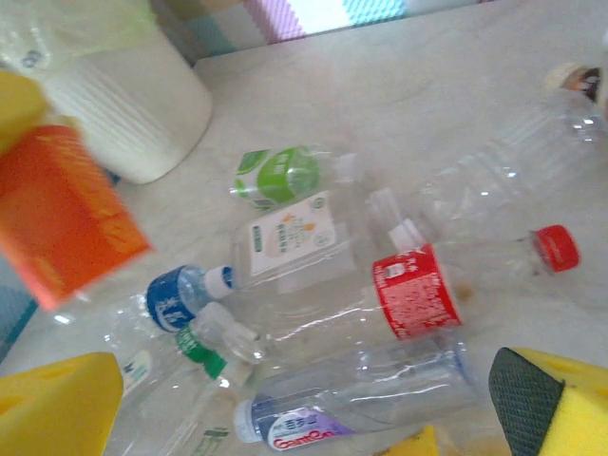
What planar move lines the claw up with the held orange bottle at (62, 218), no forward motion?
[A] right: 0.11 m, up: 0.00 m
[B] left: 0.11 m, up: 0.00 m
Answer: B
If the hand keeps moving straight where it points, how far until the fingertips are level with the held orange bottle at (62, 218)?
[A] 0.05 m
[B] 0.09 m
Answer: B
What lateral correction lines the TCP up with the red-labelled bottle at (413, 290)?
[A] left: 0.07 m
[B] right: 0.07 m
Answer: B
